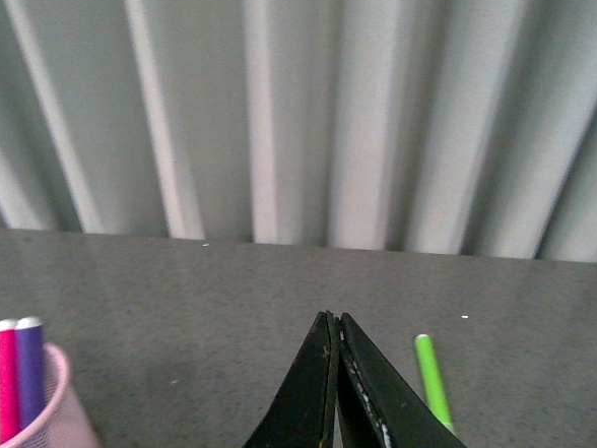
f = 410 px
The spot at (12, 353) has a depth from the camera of 25.8 cm.
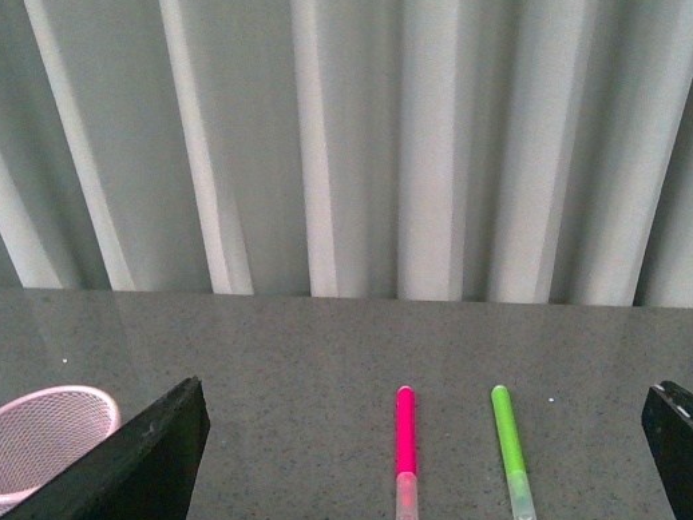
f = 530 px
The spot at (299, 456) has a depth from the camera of 43.9 cm.
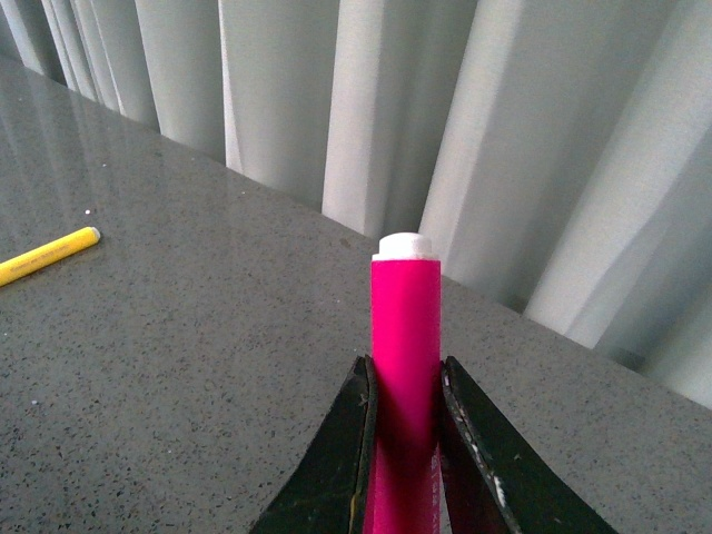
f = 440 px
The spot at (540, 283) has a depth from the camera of 42.4 cm.
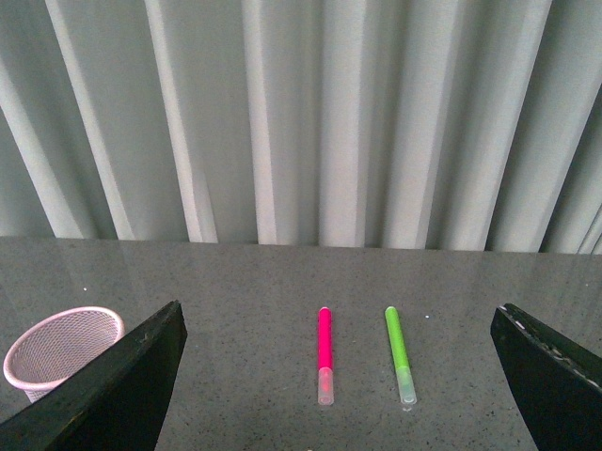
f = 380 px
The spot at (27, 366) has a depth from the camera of 32.5 cm.
